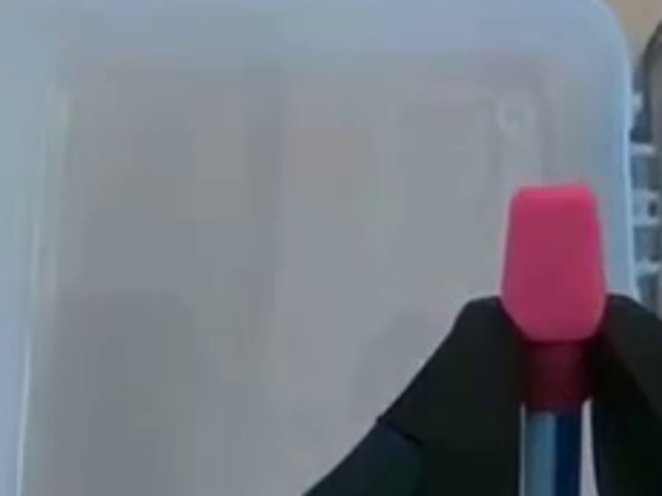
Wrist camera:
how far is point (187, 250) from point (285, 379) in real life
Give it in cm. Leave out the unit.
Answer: 3.5
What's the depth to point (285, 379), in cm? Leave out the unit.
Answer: 20.5
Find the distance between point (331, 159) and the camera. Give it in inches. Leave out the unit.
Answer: 8.3
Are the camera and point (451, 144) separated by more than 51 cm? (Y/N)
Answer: N
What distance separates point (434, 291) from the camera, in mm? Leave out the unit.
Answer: 205
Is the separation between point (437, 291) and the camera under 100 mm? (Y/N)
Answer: N
